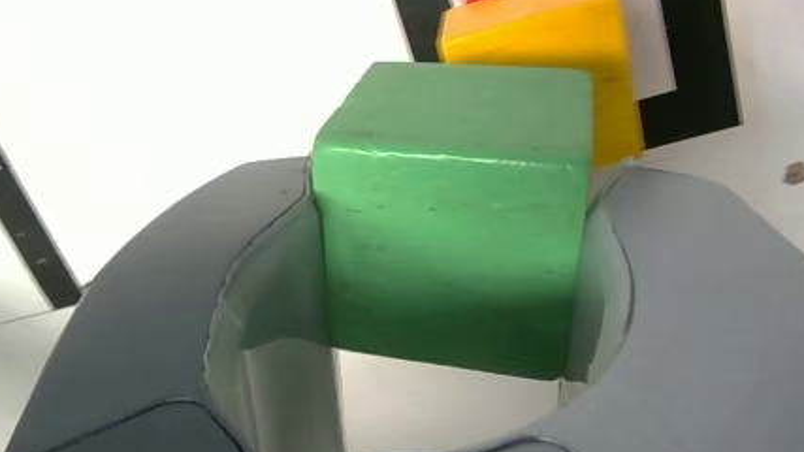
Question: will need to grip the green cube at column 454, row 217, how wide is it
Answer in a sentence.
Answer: I'd put it at 3.7 centimetres.

